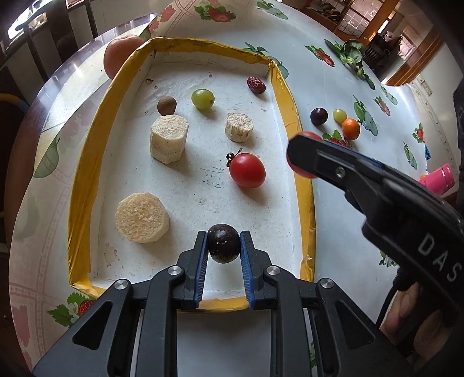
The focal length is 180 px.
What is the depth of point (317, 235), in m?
0.170
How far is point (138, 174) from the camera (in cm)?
15.3
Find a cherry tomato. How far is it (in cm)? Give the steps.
Position in the image: (248, 170)
Endpoints: (230, 175), (262, 162)
Apparent size = √((262 − 230)² + (175 − 162)²) = 35 px
Physical size ≈ 3.1 cm
Depth = focal length × physical size / apparent size = 180 × 3.1 / 35 = 15.9 cm
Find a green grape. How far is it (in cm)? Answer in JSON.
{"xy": [202, 99], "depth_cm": 17.7}
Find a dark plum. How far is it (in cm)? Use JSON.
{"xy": [224, 243], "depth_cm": 11.1}
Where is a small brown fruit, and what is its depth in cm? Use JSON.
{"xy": [166, 105], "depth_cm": 16.5}
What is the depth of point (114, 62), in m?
0.155
